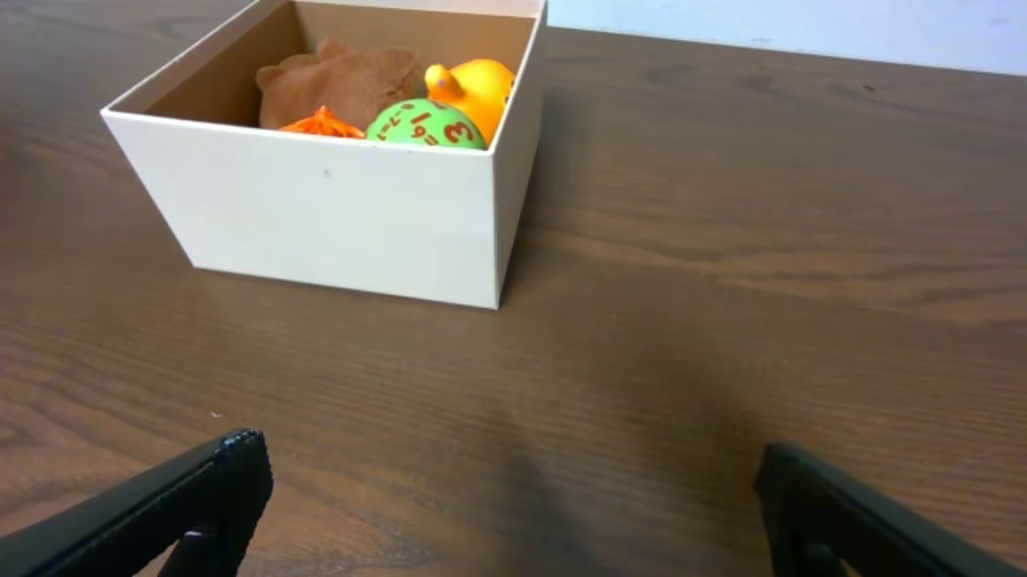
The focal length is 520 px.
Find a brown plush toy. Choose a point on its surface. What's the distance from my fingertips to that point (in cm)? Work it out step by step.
Where the fingertips would meet: pixel (507, 477), depth: about 9.5 cm
Brown plush toy: pixel (350, 80), depth: about 31.5 cm
Forward = object depth - fingertip depth = 31.5 - 9.5 = 22.0 cm
Right of the fingertips: about -9.6 cm
Down from the fingertips: about -16.0 cm
Total distance = sqrt(forward^2 + right^2 + down^2) = sqrt(22.0^2 + (-9.6)^2 + (-16.0)^2) = 28.8 cm
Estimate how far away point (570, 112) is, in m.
0.44
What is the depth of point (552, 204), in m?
0.35
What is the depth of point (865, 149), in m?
0.40
